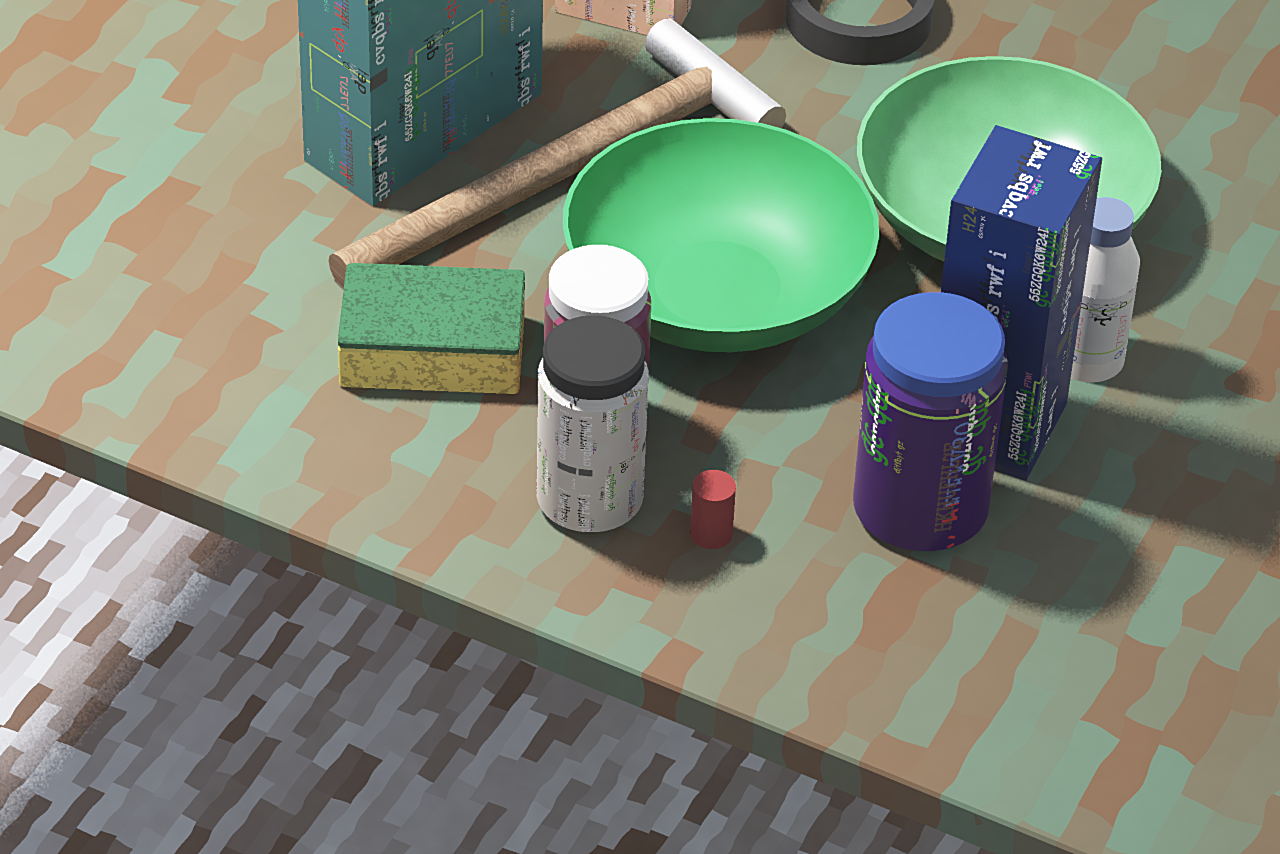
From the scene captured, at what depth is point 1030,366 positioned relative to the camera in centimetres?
232.7

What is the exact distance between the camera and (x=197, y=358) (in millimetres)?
2444

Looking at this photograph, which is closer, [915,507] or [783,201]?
[915,507]

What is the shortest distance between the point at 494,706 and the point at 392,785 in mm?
111

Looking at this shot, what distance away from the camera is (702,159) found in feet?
8.323

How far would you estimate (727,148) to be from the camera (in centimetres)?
253.5

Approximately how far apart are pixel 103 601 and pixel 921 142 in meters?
0.923

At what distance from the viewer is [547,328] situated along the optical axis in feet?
7.691

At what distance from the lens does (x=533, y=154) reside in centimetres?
254.5

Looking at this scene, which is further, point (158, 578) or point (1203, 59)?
point (158, 578)

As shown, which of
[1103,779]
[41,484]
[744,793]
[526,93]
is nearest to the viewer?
[1103,779]

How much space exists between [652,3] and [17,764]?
838mm

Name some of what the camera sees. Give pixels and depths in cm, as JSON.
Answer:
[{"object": "cylinder", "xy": [712, 509], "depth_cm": 232.1}, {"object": "bottle", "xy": [1107, 294], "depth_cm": 240.0}]

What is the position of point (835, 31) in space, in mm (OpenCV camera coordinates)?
(127, -257, 2641)

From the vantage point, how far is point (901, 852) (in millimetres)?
3046

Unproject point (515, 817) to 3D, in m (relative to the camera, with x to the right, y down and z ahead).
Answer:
(-0.094, 0.294, 3.059)

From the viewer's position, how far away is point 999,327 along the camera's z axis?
227.8 centimetres

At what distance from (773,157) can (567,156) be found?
130 mm
